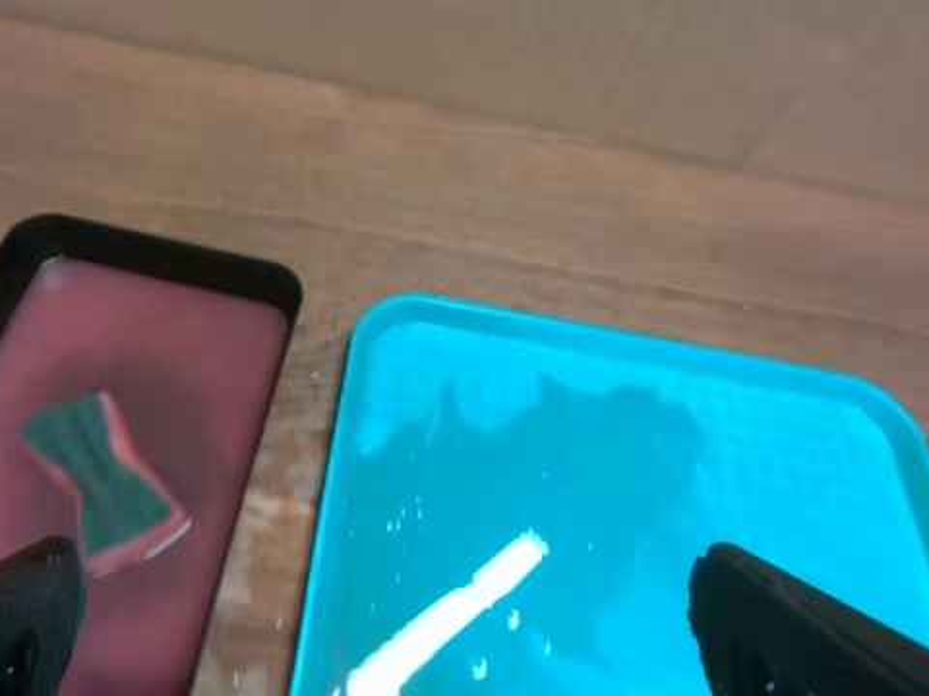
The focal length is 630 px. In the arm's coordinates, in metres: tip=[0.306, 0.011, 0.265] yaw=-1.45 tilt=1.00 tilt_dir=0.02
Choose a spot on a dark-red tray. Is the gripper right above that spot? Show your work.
Dark-red tray: at (165, 368)
Going straight down, the gripper lands at: (302, 675)
Error right in the picture ≈ -0.099 m
Error up in the picture ≈ 0.171 m
Picture right, in the arm's axes = (cos(yaw), sin(yaw)) = (cos(-1.45), sin(-1.45)) = (0.121, -0.993)
Picture up, in the arm's axes = (-sin(yaw), cos(yaw)) = (0.993, 0.121)
Move = error right × picture right + error up × picture up = -0.099 × (0.121, -0.993) + 0.171 × (0.993, 0.121) = (0.158, 0.119) m
Goal = tip + move = (0.306, 0.011) + (0.158, 0.119) = (0.464, 0.130) m
Distance to move = √(0.158² + 0.119²) = 0.198 m
Lined up (within 0.02 m)? 0.198 ≥ 0.02, so no
